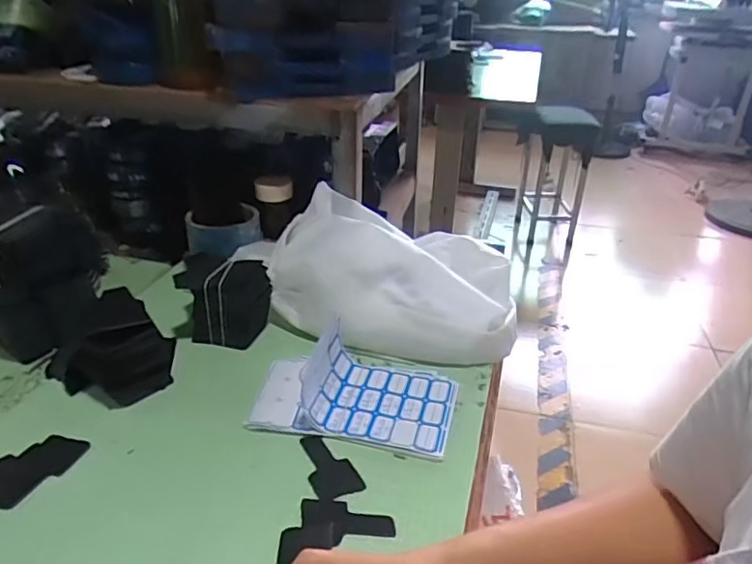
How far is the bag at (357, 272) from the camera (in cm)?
78.0
